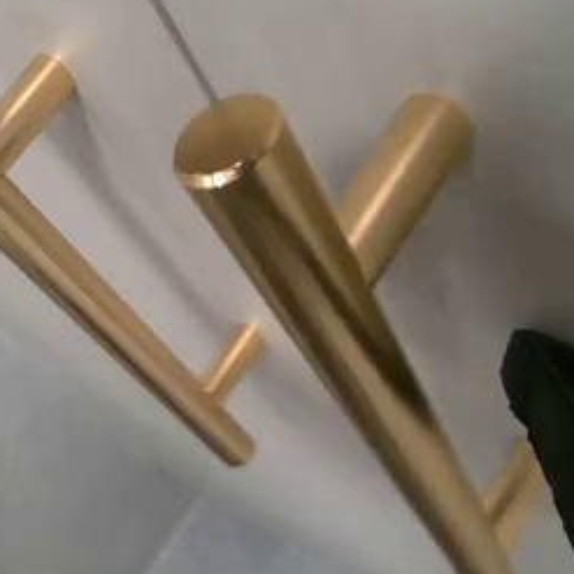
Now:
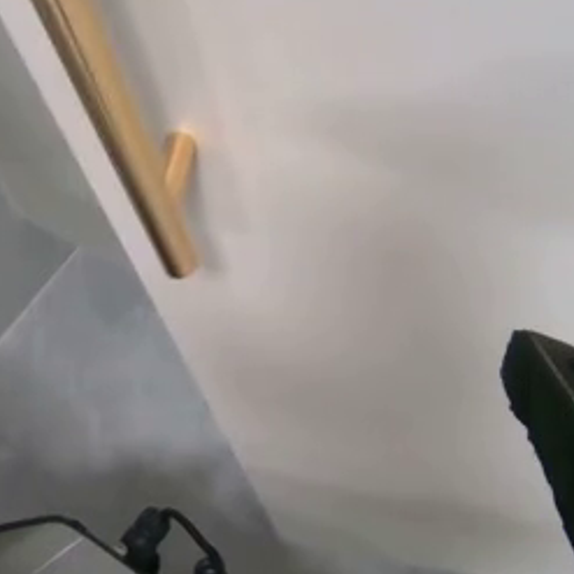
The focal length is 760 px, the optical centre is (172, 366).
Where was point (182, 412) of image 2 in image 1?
out of view
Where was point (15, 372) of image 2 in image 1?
out of view
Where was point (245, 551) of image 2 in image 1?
out of view
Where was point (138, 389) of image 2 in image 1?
out of view
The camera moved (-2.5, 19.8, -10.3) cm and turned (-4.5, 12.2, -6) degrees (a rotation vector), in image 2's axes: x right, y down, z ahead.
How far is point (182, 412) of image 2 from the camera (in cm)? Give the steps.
Match in image 1: out of view, so can't triangulate
Depth by eye ≈ 82.3 cm
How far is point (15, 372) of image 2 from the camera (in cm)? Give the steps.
Match in image 1: out of view, so can't triangulate
Depth by eye ≈ 91.1 cm
